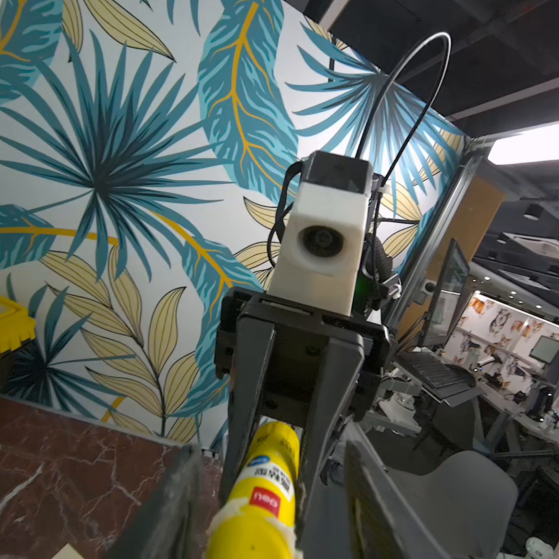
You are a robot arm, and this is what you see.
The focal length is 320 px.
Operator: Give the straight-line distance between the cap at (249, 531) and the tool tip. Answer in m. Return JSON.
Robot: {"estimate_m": 0.021}
